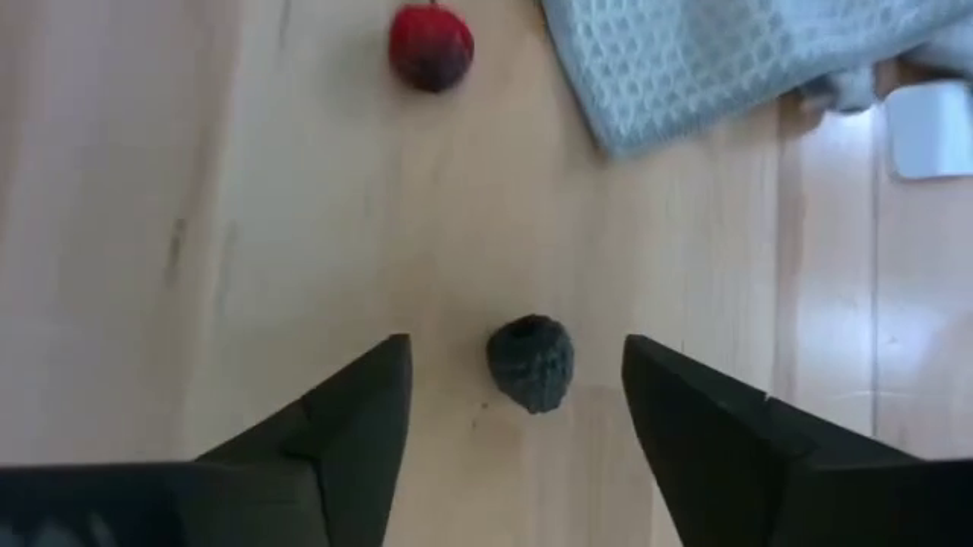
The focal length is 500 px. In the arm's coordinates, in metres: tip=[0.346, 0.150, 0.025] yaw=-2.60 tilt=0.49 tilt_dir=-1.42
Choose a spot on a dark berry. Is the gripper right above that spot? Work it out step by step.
Dark berry: pixel (529, 362)
Going straight down, the gripper lands at: (499, 349)
Offset right in the image ≈ 0.007 m
Offset up in the image ≈ -0.004 m
Image right, in the arm's axes = (cos(yaw), sin(yaw)) = (cos(-2.60), sin(-2.60)) = (-0.857, -0.516)
Image up, in the arm's axes = (-sin(yaw), cos(yaw)) = (0.516, -0.857)
Move = offset right * image right + offset up * image up = 0.007 * (-0.857, -0.516) + (-0.004) * (0.516, -0.857) = (-0.008, 0.000) m
New position = tip + move = (0.346, 0.150) + (-0.008, 0.000) = (0.338, 0.150) m
Distance to move = sqrt((-0.008)^2 + 0.000^2) = 0.008 m
Lined up (within 0.02 m)? 0.008 < 0.02, so yes
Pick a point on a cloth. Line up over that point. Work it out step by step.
Cloth: pixel (730, 61)
Going straight down, the gripper lands at: (499, 349)
Offset right in the image ≈ 0.082 m
Offset up in the image ≈ 0.095 m
Image right, in the arm's axes = (cos(yaw), sin(yaw)) = (cos(-2.60), sin(-2.60)) = (-0.857, -0.516)
Image up, in the arm's axes = (-sin(yaw), cos(yaw)) = (0.516, -0.857)
Move = offset right * image right + offset up * image up = 0.082 * (-0.857, -0.516) + 0.095 * (0.516, -0.857) = (-0.021, -0.124) m
New position = tip + move = (0.346, 0.150) + (-0.021, -0.124) = (0.325, 0.026) m
Distance to move = sqrt((-0.021)^2 + (-0.124)^2) = 0.126 m
Lined up to begin with (within 0.02 m)? 0.126 >= 0.02, so no
